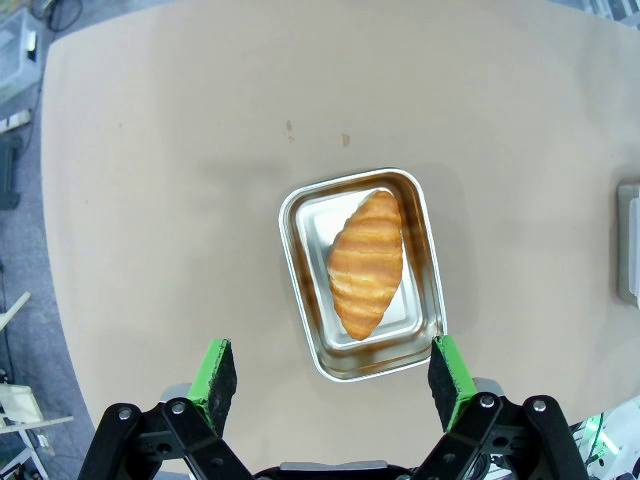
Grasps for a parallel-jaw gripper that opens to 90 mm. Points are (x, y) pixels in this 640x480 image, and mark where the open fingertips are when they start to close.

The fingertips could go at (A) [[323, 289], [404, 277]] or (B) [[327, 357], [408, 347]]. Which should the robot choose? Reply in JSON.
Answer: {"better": "A", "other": "finger_hits_object"}

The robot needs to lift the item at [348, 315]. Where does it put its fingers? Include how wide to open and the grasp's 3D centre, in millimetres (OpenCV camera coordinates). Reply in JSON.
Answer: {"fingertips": [[320, 293], [408, 272]], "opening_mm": 89, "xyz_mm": [45, 37, 351]}

